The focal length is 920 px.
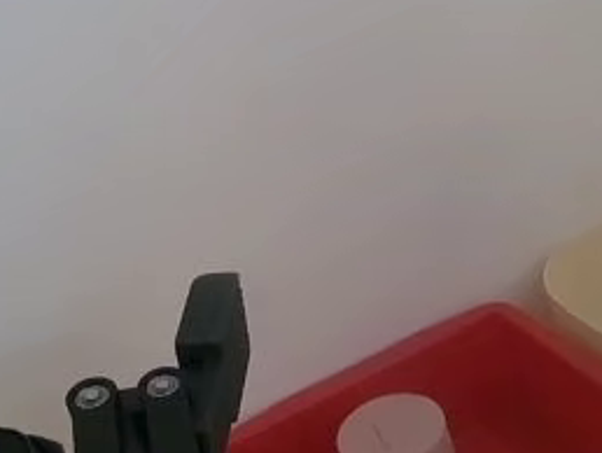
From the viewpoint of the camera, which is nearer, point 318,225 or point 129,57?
point 129,57

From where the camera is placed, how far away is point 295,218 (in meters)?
0.446

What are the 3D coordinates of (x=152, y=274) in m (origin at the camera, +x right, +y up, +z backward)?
(-0.064, -0.021, -0.419)

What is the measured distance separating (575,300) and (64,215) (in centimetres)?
29.6

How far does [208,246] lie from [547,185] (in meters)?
0.205

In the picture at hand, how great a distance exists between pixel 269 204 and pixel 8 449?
160 millimetres

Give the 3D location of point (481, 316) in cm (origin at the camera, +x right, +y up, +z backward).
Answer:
(10.0, -5.0, -50.1)

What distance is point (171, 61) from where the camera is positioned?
401 millimetres

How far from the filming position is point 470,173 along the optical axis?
0.489 metres

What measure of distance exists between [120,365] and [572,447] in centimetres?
23.3

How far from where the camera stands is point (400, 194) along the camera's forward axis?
472 millimetres

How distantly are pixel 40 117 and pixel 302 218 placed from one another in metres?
0.130

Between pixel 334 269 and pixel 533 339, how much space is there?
11.2 cm

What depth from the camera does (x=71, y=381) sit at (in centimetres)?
41.1

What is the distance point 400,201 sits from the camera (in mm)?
473

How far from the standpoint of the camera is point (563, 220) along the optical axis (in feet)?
1.737

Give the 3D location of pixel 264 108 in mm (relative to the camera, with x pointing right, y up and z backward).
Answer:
(-16, 54, -426)

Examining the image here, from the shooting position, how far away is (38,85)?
379mm

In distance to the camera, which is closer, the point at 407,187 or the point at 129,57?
the point at 129,57

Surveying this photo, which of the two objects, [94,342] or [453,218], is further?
[453,218]

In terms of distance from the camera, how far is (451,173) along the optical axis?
483 mm
